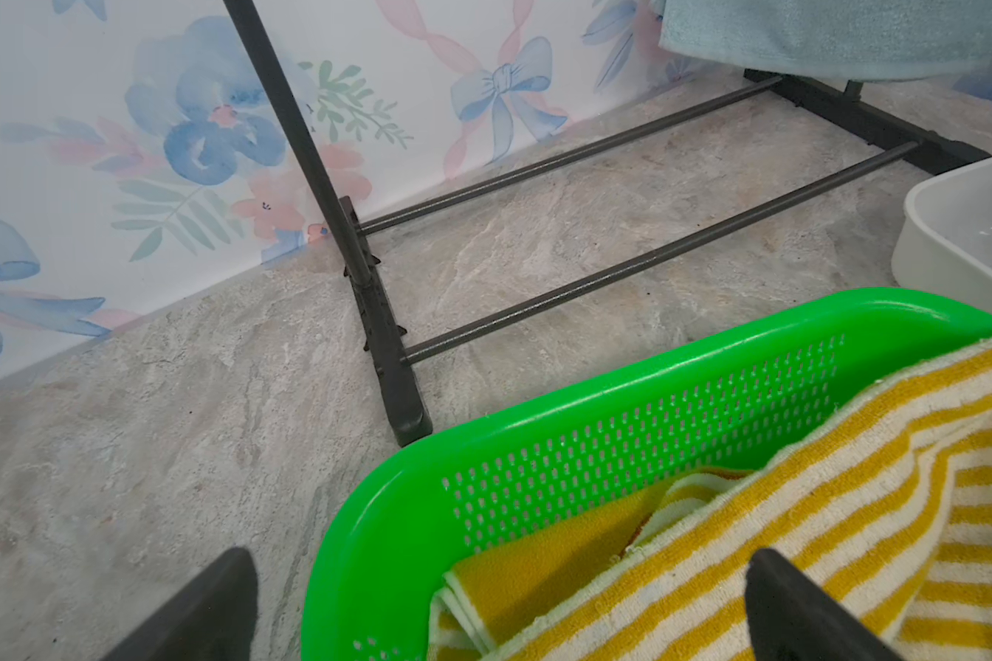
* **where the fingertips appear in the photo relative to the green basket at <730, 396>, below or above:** Below.
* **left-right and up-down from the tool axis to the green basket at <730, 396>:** Right: 13 cm, then down: 9 cm.
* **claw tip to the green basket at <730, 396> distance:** 23 cm.
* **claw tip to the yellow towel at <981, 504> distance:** 27 cm.
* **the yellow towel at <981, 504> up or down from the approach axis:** Down.
